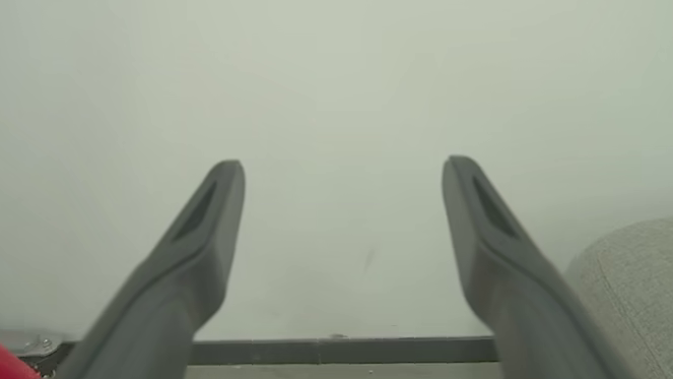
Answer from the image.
**What's the camera depth reading for the spot at pixel (301, 266)? Reply in plain English.**
Approximately 0.766 m.

**The spot at pixel (475, 256) or the spot at pixel (68, 160): which one is nearer the camera? Reply in plain English.**
The spot at pixel (475, 256), by the look of it.

**how far away is the spot at pixel (517, 302) from the camera in this shot
Reply in plain English.**
Close to 0.080 m.

